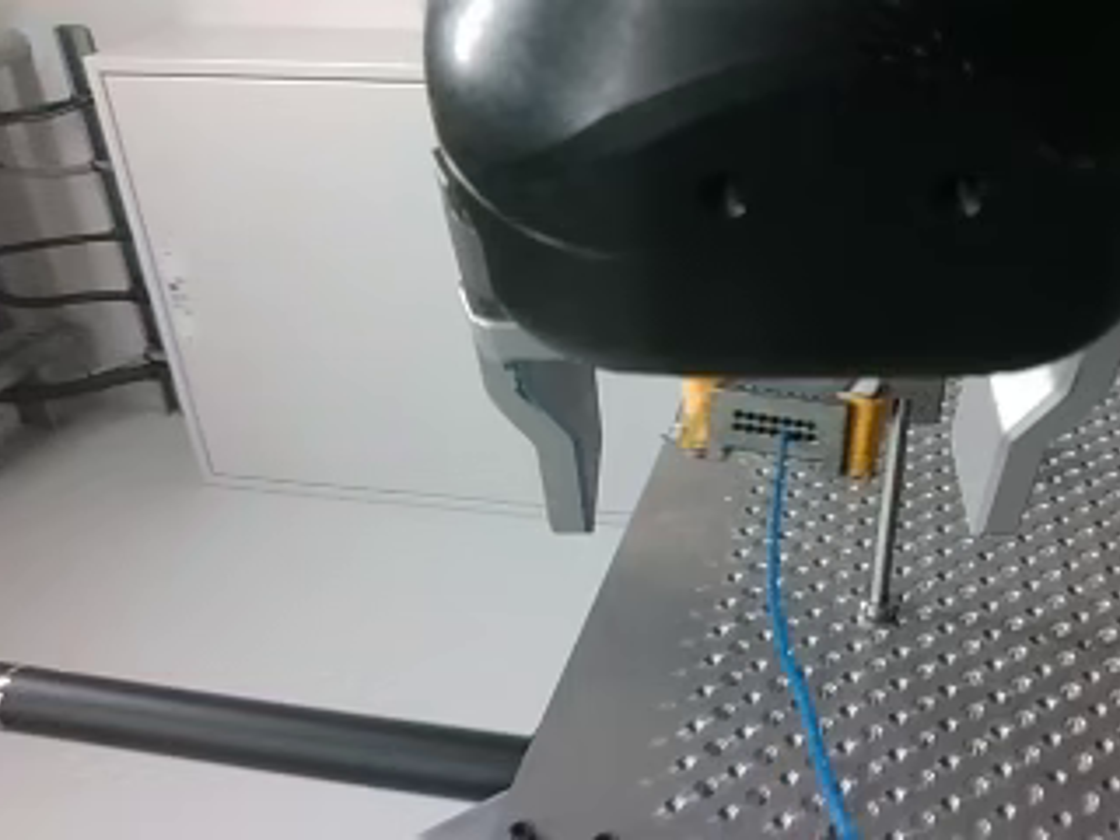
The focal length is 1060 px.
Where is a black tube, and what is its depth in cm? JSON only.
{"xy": [211, 736], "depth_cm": 47.3}
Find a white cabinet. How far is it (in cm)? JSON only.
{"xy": [330, 299], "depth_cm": 164.5}
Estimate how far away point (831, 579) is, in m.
0.520
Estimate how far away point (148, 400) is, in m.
2.149
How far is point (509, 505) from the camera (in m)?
1.799
